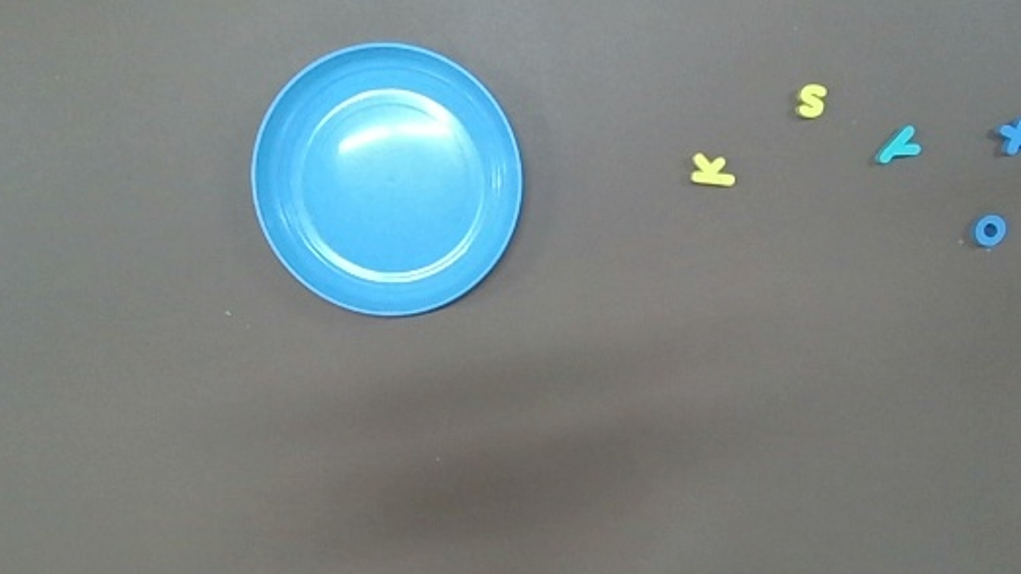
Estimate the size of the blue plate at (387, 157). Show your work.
Actual span ~ 19.8 cm
Edge pixels: (388, 44), (388, 314)
Span in pixels = 314 - 44 = 270 px
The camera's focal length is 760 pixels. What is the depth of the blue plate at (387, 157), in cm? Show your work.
Distance from the camera = focal length * actual span / span in pixels = 760 * 19.8 / 270 = 55.7 cm
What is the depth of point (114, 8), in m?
0.550
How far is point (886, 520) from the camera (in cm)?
64.5
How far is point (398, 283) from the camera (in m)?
0.584
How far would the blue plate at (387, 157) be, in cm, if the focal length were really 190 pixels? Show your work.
Distance from the camera = focal length * actual span / span in pixels = 190 * 19.8 / 270 = 13.9 cm
